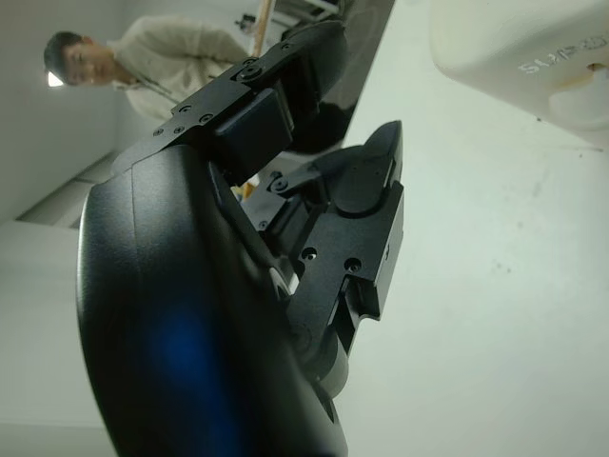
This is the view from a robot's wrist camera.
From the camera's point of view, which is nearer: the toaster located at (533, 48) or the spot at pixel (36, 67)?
the toaster located at (533, 48)
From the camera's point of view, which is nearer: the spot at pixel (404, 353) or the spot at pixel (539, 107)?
the spot at pixel (539, 107)
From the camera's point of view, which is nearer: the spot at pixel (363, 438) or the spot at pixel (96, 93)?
the spot at pixel (363, 438)
